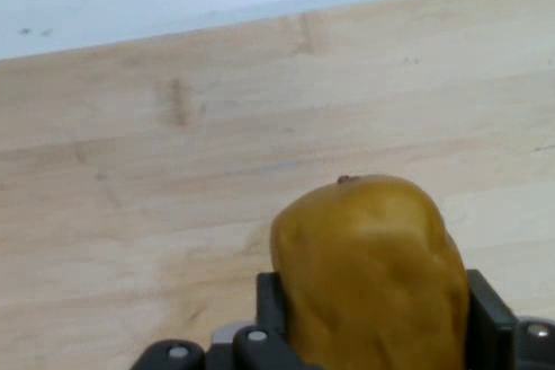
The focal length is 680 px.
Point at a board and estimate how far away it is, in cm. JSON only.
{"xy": [162, 212], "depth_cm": 31.5}
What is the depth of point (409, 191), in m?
0.171
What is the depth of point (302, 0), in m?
0.334
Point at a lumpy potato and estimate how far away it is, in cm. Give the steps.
Pixel: (372, 287)
Edge pixels: (287, 304), (468, 289)
Span in the image = sqrt((468 - 287)**2 + (304 - 289)**2) = 182 px
True span ~ 4.4 cm
Distance = focal length * true span / span in the image = 680 * 4.4 / 182 = 16.4 cm
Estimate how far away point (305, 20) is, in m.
0.320
